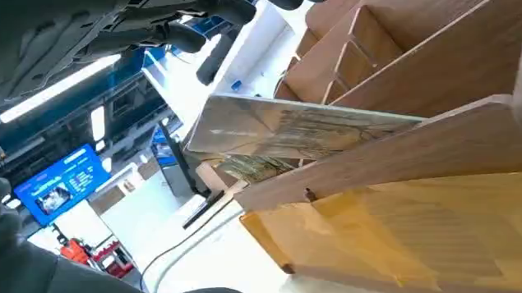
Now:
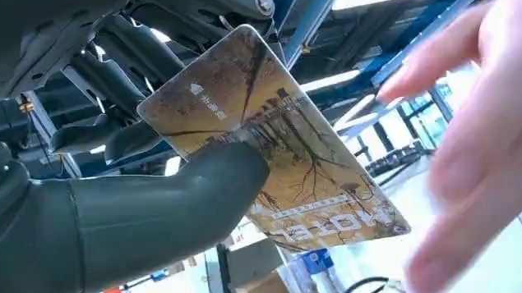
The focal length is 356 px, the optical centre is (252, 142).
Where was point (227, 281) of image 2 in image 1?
[188, 169]
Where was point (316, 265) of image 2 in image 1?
hidden
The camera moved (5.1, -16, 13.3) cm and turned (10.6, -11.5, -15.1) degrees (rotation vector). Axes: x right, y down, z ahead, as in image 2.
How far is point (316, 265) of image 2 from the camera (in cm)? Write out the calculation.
Same point in image 1: hidden, so can't triangulate
Estimated depth ≈ 78.3 cm
